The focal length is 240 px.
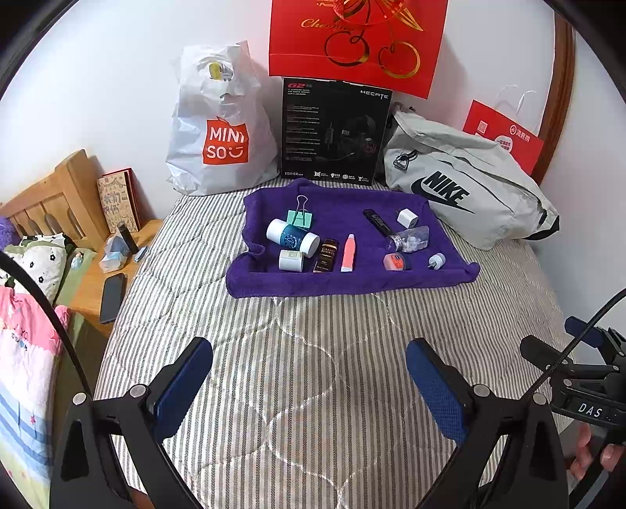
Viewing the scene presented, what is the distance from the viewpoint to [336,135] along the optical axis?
43.0cm

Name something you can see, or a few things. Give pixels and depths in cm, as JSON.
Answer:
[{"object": "purple towel", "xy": [343, 274], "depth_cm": 30.4}]

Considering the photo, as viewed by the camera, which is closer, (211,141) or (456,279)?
(456,279)

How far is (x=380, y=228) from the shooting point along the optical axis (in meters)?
0.406

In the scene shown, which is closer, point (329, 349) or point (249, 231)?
point (329, 349)

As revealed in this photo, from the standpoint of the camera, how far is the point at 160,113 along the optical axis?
43.5 centimetres

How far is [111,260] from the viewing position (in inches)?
19.93

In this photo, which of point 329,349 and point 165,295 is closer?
point 329,349

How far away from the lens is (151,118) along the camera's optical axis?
1.443ft

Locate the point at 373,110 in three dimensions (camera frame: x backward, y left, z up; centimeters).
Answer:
(-38.0, -12.3, 31.4)

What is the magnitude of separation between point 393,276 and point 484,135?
434 mm

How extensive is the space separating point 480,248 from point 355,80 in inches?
16.45

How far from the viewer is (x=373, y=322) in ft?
0.998

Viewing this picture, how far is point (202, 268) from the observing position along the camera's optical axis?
1.133ft

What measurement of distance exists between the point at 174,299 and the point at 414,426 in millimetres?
354

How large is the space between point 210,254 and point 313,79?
0.366 metres

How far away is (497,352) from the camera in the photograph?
10.62 inches

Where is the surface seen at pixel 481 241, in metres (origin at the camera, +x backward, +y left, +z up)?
(-0.400, -0.353, 0.062)
